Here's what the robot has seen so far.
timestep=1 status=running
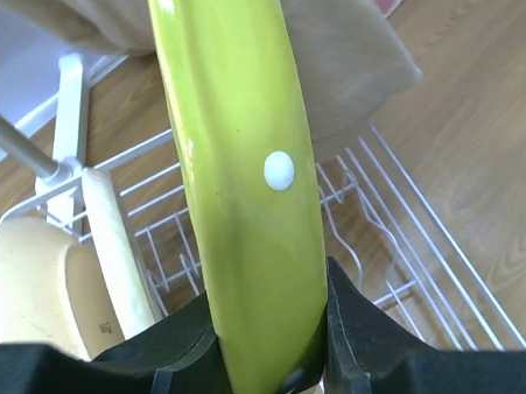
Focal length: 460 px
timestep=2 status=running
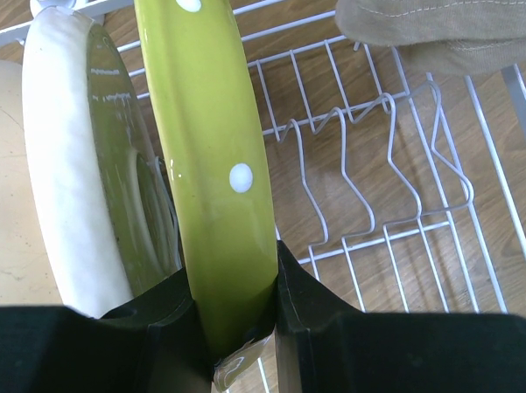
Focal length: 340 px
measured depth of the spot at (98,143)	109 millimetres
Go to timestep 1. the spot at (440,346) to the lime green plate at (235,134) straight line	354 millimetres
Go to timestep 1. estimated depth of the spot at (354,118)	272 millimetres
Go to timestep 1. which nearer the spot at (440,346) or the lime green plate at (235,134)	the lime green plate at (235,134)
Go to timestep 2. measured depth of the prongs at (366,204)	291 millimetres
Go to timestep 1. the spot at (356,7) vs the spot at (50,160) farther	the spot at (50,160)
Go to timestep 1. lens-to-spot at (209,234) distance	81 millimetres
